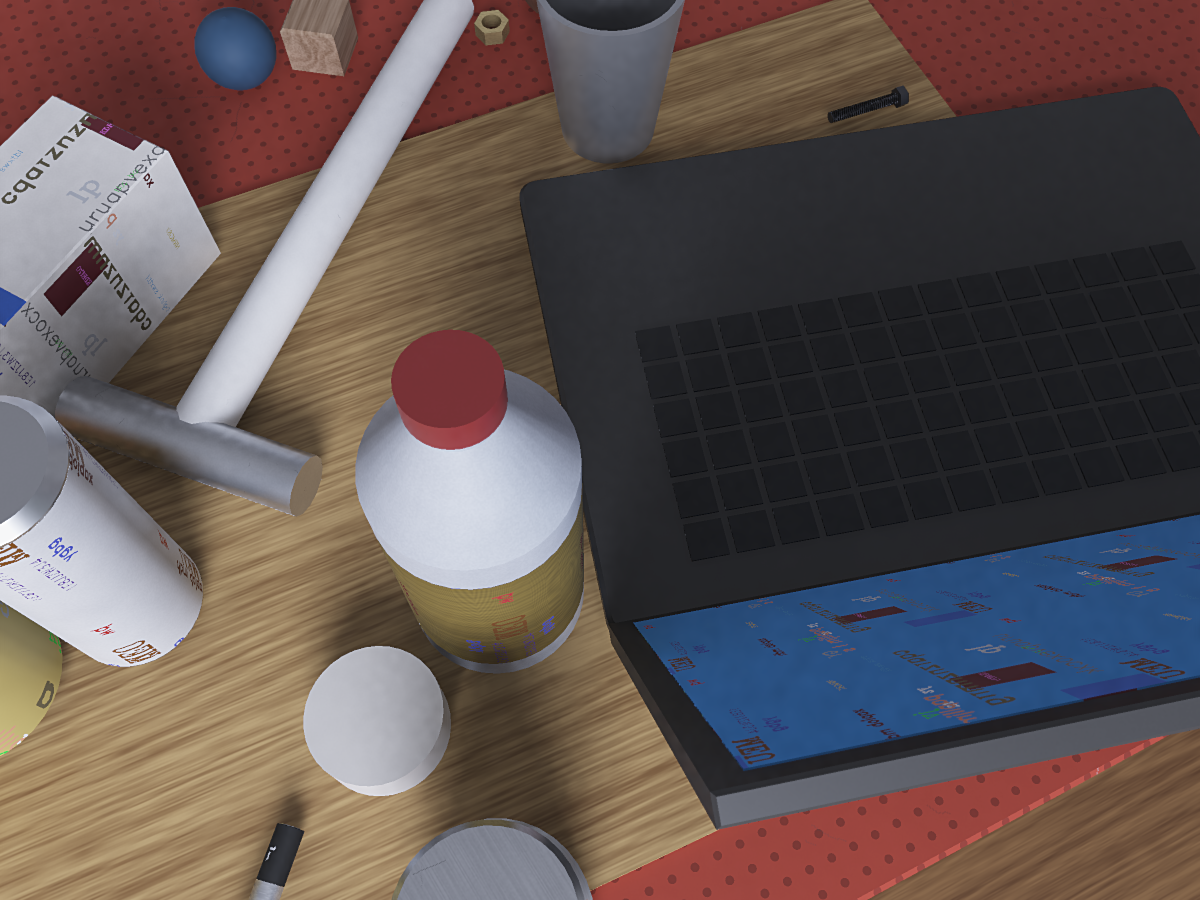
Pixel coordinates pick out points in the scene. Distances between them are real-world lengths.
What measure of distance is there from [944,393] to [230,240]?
13.42 inches

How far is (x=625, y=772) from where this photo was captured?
0.413m

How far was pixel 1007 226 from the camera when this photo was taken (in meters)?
0.512

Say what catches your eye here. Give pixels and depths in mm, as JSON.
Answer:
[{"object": "cap", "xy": [377, 721], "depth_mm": 397}, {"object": "can", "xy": [86, 548], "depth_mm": 344}]

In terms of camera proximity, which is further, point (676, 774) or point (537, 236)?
point (537, 236)

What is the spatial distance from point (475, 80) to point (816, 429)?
0.267m

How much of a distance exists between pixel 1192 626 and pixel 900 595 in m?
0.114

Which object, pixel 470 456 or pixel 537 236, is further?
pixel 537 236

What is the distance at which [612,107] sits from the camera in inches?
19.69

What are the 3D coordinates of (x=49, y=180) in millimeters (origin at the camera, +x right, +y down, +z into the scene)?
(-226, -111, 443)

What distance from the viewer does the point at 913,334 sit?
1.589 ft

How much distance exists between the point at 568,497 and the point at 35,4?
0.476 m

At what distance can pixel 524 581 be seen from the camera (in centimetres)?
34.1

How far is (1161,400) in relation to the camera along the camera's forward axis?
0.470m

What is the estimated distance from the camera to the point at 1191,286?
0.497 meters

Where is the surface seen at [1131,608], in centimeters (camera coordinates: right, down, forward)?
(15.1, 4.5, 30.6)

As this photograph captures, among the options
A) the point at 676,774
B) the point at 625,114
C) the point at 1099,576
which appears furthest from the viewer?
the point at 625,114

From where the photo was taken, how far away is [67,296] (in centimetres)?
43.7
